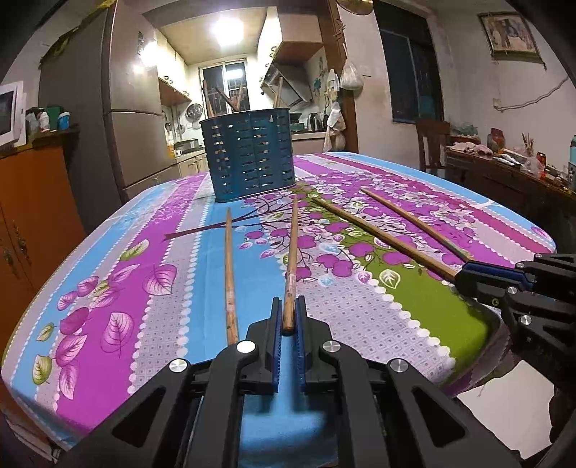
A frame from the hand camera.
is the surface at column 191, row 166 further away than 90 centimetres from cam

yep

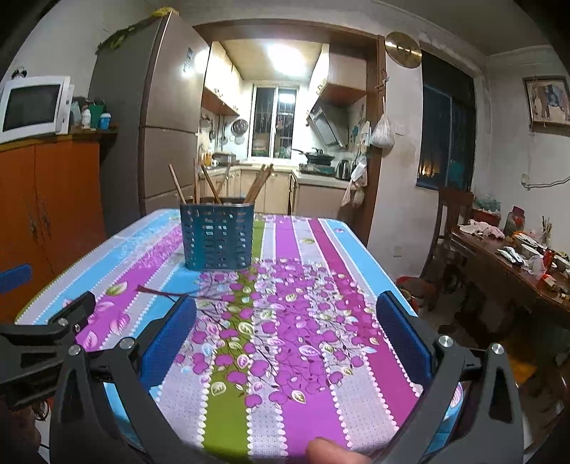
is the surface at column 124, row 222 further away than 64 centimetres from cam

yep

